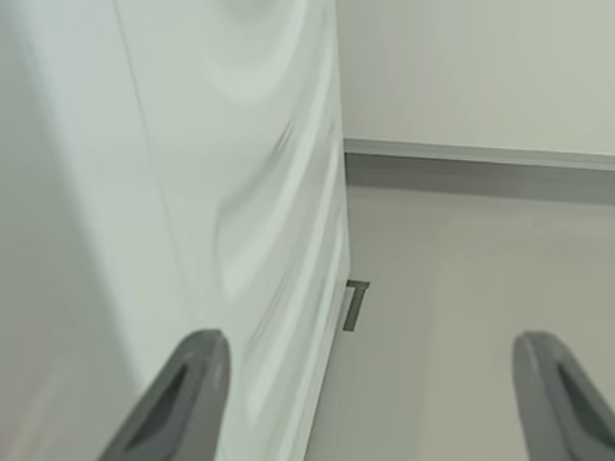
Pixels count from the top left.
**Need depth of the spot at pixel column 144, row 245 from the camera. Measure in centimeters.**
28.5 centimeters.

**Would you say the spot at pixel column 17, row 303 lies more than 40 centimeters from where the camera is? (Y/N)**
N.

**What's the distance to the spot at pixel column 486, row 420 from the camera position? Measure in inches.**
25.3 inches.

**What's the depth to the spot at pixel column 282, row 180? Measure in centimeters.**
51.0 centimeters.

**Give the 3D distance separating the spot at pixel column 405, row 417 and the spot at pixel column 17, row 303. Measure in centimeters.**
45.2 centimeters.

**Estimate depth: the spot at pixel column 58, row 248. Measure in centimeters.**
25.1 centimeters.

